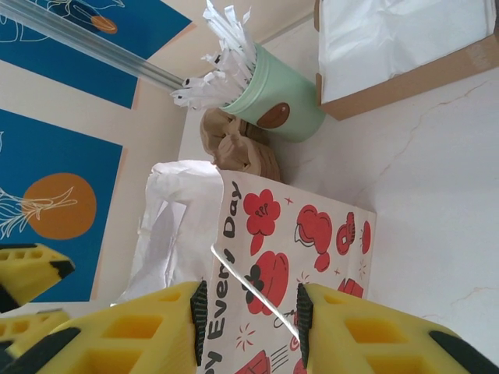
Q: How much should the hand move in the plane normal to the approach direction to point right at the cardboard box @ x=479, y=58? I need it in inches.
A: Shift 9.4 in to the right and 2.0 in up.
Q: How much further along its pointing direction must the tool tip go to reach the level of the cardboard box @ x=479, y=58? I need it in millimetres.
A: Around 279 mm forward.
